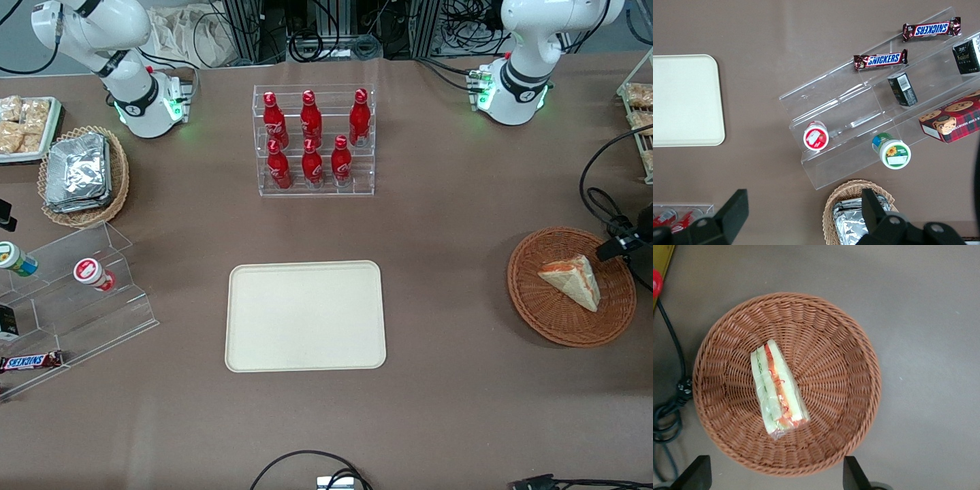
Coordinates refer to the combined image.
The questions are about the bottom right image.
Give your best guess for how wide the basket at pixel 852,360 is. A rough figure will do.
Width-wise, the basket at pixel 852,360 comes in at 29 centimetres.

In this picture, how far from the camera is the basket at pixel 852,360? A rough figure will do.
In this image, the depth of the basket at pixel 852,360 is roughly 37 centimetres.

Estimate, in the real 3D scene, the distance from the sandwich at pixel 777,389 to the basket at pixel 852,360. A rough figure will do.
The real-world distance between the sandwich at pixel 777,389 and the basket at pixel 852,360 is approximately 14 centimetres.

